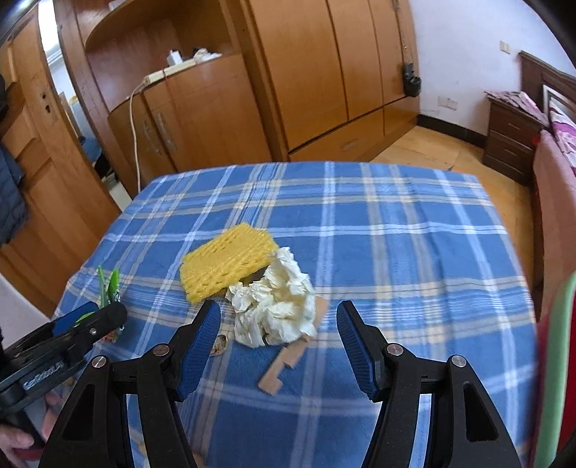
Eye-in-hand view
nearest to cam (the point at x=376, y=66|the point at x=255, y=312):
The point at x=255, y=312
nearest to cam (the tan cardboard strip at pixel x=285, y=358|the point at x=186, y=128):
The tan cardboard strip at pixel x=285, y=358
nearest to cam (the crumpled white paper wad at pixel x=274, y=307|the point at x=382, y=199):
The crumpled white paper wad at pixel x=274, y=307
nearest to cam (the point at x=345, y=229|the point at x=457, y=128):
The point at x=345, y=229
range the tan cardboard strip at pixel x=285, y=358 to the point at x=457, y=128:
2.158 m
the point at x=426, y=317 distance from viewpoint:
0.137 m
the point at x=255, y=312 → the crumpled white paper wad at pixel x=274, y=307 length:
0.014 m
